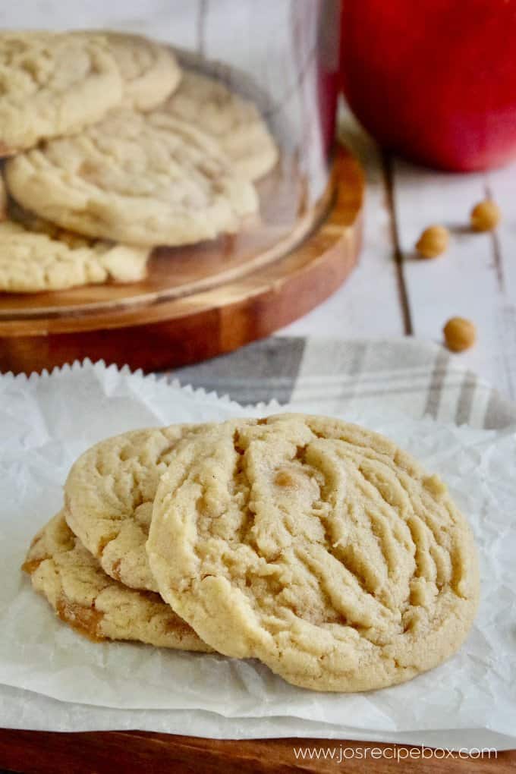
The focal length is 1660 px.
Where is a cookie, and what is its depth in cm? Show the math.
Location: (314, 551)
Endpoints: (158, 489), (472, 616)
Size in pixels = sqrt((472 - 158)^2 + (616 - 489)^2) = 339 px
Physical size ≈ 7.7 cm
Depth = focal length * physical size / size in pixels = 1660 * 7.7 / 339 = 37.7 cm
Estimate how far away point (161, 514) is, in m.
0.374
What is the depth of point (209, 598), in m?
0.361
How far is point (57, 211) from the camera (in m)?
0.504
